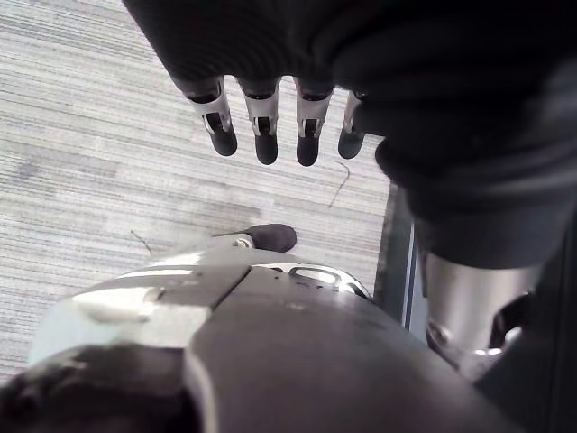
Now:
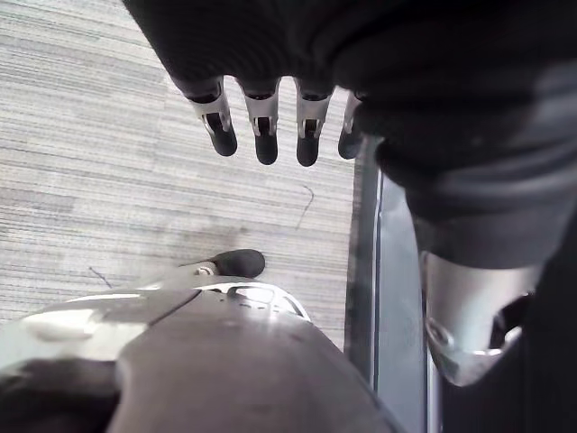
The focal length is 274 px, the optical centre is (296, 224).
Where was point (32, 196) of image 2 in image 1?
[77, 158]
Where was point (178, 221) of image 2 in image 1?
[214, 192]
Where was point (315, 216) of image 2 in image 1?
[350, 194]
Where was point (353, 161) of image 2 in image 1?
hidden
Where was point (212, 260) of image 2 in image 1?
[246, 232]
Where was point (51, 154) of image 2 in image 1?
[96, 118]
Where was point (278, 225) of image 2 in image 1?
[311, 201]
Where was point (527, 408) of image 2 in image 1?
[555, 403]
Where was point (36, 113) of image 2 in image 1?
[81, 76]
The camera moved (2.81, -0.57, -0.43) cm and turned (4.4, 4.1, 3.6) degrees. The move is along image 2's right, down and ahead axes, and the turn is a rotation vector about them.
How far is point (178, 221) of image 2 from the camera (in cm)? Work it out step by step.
Match in image 1: (214, 192)
Lens distortion: small
Without the rotation = (214, 192) rotated by (-4.4, -4.1, -3.6) degrees = (191, 219)
Disparity in x = 191 − 178 = 13 px
Pixels from centre = 191 − 296 = -105 px
Depth = (focal length × move right − pixels from centre × move ahead) / disparity = (274 × 2.81 − (-105) × (-0.43)) / 13 = (769.94 − 45.15) / 13 = 724.79 / 13 = 55.8 cm
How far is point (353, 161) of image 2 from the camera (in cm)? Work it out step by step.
Match in image 1: hidden, so can't triangulate
Depth ≈ 66.3 cm
